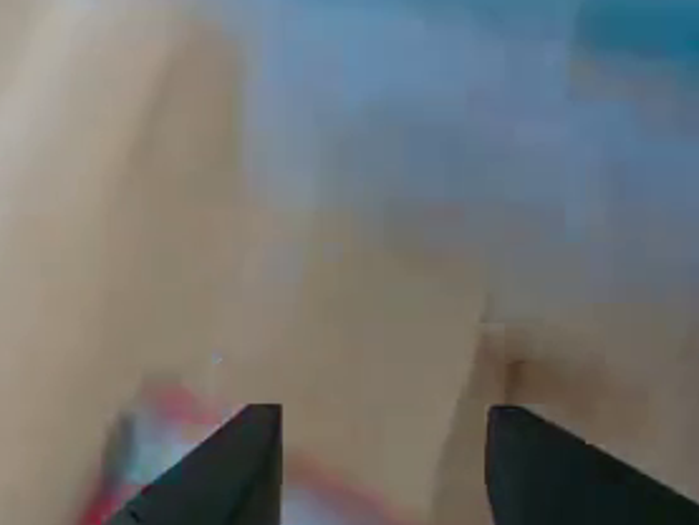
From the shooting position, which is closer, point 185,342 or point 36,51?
point 185,342

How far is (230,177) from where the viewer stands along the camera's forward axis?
7.80 inches

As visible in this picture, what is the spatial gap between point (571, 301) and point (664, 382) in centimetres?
2.5

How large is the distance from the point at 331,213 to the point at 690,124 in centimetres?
8.5

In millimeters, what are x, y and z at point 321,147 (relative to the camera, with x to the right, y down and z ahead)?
(-7, -28, 200)

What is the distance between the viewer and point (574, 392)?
0.558ft

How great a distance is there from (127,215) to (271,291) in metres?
0.042

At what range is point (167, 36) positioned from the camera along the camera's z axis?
0.218 m

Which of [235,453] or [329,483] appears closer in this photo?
[235,453]

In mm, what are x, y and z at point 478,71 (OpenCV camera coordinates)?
(31, -47, 205)

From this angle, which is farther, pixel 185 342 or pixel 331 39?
pixel 331 39

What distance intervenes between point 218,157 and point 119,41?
48mm

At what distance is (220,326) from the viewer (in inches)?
7.18

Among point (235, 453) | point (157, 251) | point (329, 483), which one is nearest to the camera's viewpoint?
point (235, 453)

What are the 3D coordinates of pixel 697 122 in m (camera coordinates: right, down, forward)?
(0.080, -0.032, 0.194)

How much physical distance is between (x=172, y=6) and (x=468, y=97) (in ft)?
0.275

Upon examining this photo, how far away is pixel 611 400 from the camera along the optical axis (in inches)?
6.65

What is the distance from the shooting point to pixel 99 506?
0.168 metres

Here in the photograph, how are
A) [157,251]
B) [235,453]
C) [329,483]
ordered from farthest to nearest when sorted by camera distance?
1. [157,251]
2. [329,483]
3. [235,453]

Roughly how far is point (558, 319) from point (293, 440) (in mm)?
62

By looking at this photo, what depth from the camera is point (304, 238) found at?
0.623ft

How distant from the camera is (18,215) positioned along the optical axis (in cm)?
19.9

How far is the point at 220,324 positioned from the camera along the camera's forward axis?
182 millimetres
